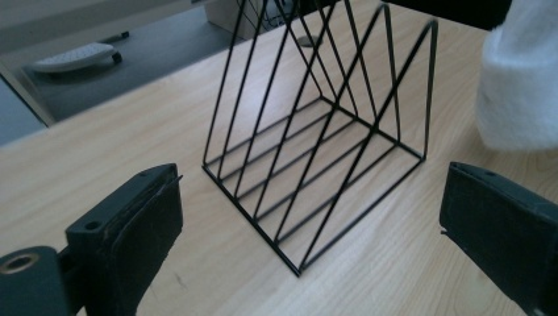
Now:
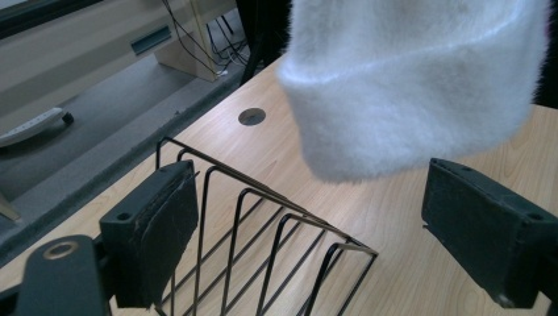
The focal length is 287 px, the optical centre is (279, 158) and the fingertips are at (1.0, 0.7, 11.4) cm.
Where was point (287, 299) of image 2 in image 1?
[329, 179]
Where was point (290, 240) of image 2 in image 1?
[335, 138]
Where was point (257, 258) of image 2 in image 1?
[302, 146]
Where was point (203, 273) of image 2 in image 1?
[256, 144]
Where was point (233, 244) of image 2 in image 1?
[288, 126]
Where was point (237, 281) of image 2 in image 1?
[285, 157]
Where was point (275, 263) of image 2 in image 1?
[318, 153]
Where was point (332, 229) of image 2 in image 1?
[381, 134]
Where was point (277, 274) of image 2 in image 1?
[319, 161]
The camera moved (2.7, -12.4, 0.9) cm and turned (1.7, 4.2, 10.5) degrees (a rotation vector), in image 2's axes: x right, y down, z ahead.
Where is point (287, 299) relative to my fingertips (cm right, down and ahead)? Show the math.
Match in image 1: (329, 179)
Lens distortion: small
Without the rotation = (329, 179) rotated by (-1.7, -4.2, -10.5) degrees = (311, 180)
Shift in y = 180 - 299 = -119 px
Pixels from centre = 180 - 158 = 22 px
Depth = (focal length × move down - pixels from centre × move ahead) / shift = (287 × (-12.4) - 22 × 0.9) / (-119) = (-3558.8 - 19.8) / (-119) = -3578.6 / (-119) = 30.1 cm
Right of the camera = (x - centre x) × depth / focal length = (287 - 279) × 30.1 / 287 = 0.8 cm
Down from the camera = (y - centre y) × depth / focal length = (299 - 158) × 30.1 / 287 = 14.8 cm
Offset = (right, down, depth) - fingertips = (0.8, 14.8, 30.1) - (1.0, 0.7, 11.4) = (-0.2, 14.1, 18.7) cm
Between the fingers? no
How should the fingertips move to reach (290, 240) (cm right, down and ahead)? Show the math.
Match in image 1: (335, 138)
Lens distortion: small
Without the rotation = (335, 138) rotated by (-1.7, -4.2, -10.5) degrees = (310, 139)
Shift in y = 139 - 240 = -101 px
Pixels from centre = 139 - 158 = -19 px
Depth = (focal length × move down - pixels from centre × move ahead) / shift = (287 × (-12.4) - (-19) × 0.9) / (-101) = (-3558.8 - (-17.1)) / (-101) = -3541.7 / (-101) = 35.1 cm
Right of the camera = (x - centre x) × depth / focal length = (290 - 279) × 35.1 / 287 = 1.3 cm
Down from the camera = (y - centre y) × depth / focal length = (240 - 158) × 35.1 / 287 = 10.0 cm
Offset = (right, down, depth) - fingertips = (1.3, 10.0, 35.1) - (1.0, 0.7, 11.4) = (0.3, 9.3, 23.7) cm
Between the fingers? no
